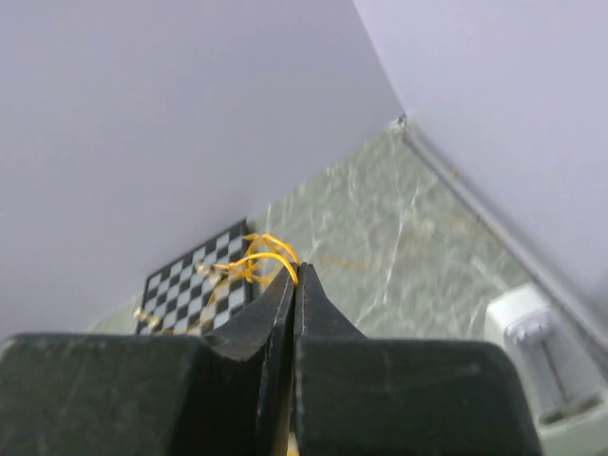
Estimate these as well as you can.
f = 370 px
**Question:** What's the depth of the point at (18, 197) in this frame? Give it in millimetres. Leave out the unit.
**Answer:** 740

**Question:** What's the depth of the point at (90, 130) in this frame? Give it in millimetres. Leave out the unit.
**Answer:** 693

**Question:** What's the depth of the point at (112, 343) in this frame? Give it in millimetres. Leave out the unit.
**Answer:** 34

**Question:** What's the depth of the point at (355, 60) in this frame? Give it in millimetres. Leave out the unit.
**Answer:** 721

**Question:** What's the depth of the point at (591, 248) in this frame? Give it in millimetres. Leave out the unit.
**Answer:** 379

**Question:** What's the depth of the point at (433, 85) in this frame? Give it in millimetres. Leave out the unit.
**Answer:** 530

